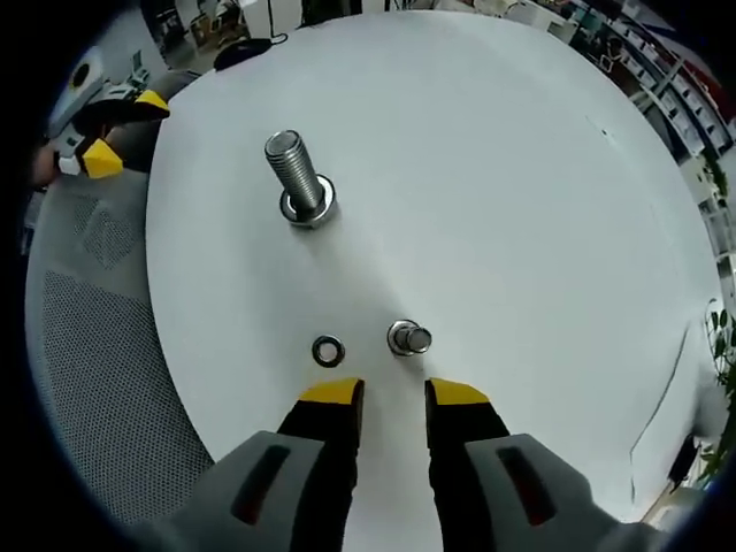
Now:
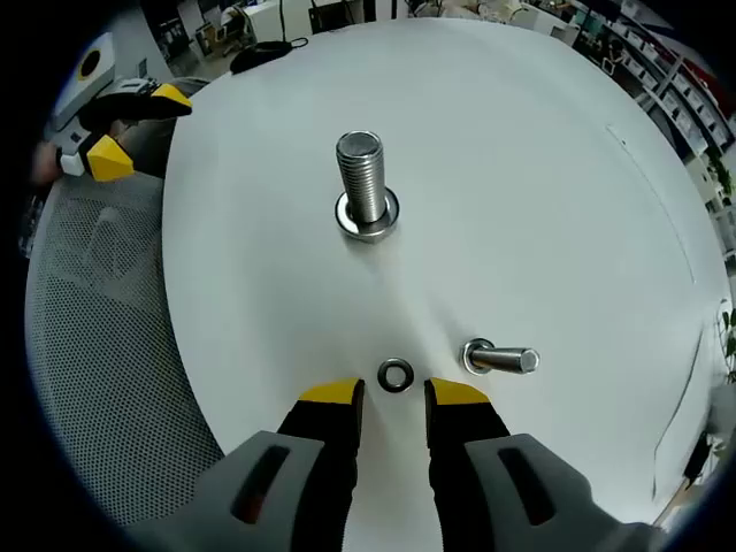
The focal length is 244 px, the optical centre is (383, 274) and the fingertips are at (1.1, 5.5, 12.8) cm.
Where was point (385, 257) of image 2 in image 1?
[327, 241]
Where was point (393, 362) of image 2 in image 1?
[327, 339]
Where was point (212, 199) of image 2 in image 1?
[187, 194]
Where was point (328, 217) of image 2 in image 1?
[279, 207]
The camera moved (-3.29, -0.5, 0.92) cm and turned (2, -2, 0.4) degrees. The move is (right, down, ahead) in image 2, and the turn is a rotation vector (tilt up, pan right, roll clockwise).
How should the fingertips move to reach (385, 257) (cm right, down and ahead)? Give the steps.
In image 1: (327, 241)
Lens distortion: small
Corrected for the turn = (327, 241) rotated by (-2, 2, -0.4) degrees = (336, 250)
Shift in x = 336 - 385 = -49 px
Pixels from centre = 336 - 383 = -47 px
Depth = (focal length * move right - pixels from centre * move ahead) / shift = (244 * (-3.29) - (-47) * 0.92) / (-49) = (-802.76 - (-43.24)) / (-49) = -759.52 / (-49) = 15.5 cm
Right of the camera = (x - centre x) * depth / focal length = (385 - 383) * 15.5 / 244 = 0.1 cm
Down from the camera = (y - centre y) * depth / focal length = (257 - 274) * 15.5 / 244 = -1.1 cm
From the fingertips = (right, down, depth) - fingertips = (0.1, -1.1, 15.5) - (1.1, 5.5, 12.8) = (-1.0, -6.6, 2.7) cm
Between the fingers? no
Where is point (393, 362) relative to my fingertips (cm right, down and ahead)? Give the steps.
In image 1: (327, 339)
Lens distortion: small
Corrected for the turn = (327, 339) rotated by (-2, 2, -0.4) degrees = (336, 348)
Shift in x = 336 - 393 = -57 px
Pixels from centre = 336 - 383 = -47 px
Depth = (focal length * move right - pixels from centre * move ahead) / shift = (244 * (-3.29) - (-47) * 0.92) / (-57) = (-802.76 - (-43.24)) / (-57) = -759.52 / (-57) = 13.3 cm
Right of the camera ~ 0.6 cm
Down from the camera ~ 5.1 cm
From the fingertips = (right, down, depth) - fingertips = (0.6, 5.1, 13.3) - (1.1, 5.5, 12.8) = (-0.5, -0.4, 0.5) cm
Between the fingers? maybe
